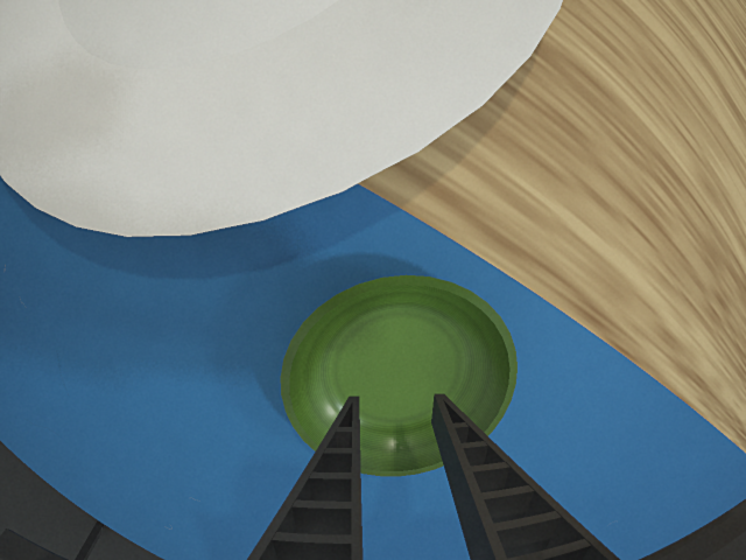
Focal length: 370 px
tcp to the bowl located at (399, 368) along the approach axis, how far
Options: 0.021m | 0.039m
0.039m
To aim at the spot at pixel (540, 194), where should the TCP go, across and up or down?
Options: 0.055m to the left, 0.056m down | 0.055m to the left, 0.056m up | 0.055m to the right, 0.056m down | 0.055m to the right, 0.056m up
0.055m to the right, 0.056m up
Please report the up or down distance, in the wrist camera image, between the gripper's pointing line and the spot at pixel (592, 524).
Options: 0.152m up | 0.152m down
0.152m down
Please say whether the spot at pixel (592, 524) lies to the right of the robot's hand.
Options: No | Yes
Yes
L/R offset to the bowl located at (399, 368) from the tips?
0.005m to the right
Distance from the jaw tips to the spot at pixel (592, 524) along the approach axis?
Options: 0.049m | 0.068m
0.049m
